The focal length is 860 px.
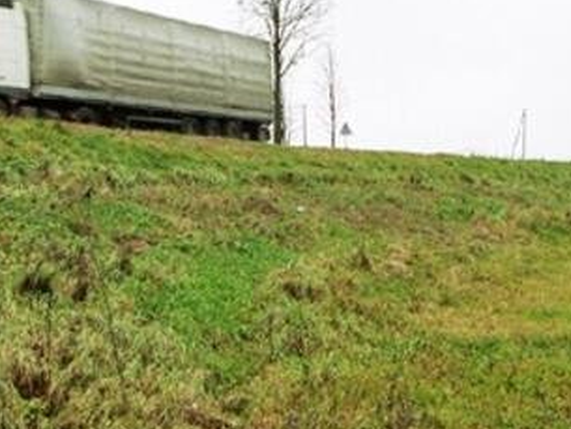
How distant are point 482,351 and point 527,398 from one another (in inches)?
60.9

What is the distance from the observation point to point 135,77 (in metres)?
24.5

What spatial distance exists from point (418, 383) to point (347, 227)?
309 inches

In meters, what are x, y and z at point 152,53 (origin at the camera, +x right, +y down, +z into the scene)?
(-3.93, -4.74, 25.30)

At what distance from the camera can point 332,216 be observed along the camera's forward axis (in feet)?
52.2

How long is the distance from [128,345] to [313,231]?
722 cm

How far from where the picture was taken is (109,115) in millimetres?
24006

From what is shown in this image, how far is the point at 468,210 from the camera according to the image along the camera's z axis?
1907cm

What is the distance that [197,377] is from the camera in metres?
7.01

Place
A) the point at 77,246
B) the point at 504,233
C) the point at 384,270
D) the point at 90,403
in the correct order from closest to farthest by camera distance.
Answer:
the point at 90,403 → the point at 77,246 → the point at 384,270 → the point at 504,233

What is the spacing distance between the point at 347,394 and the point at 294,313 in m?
2.47

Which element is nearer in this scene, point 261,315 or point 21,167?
point 261,315

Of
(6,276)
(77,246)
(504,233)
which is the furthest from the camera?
(504,233)

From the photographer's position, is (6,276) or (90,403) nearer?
(90,403)

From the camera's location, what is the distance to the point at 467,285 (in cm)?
1239

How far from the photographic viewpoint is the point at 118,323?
7818mm

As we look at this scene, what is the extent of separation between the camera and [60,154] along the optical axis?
50.7 feet

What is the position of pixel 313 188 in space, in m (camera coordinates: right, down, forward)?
(0.58, -0.56, 18.47)

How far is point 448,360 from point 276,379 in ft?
6.05

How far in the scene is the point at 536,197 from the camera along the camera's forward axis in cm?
2312

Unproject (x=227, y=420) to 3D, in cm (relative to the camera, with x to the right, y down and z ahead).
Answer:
(-43, 153, 635)

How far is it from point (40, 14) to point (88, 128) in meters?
4.29

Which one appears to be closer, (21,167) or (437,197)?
(21,167)
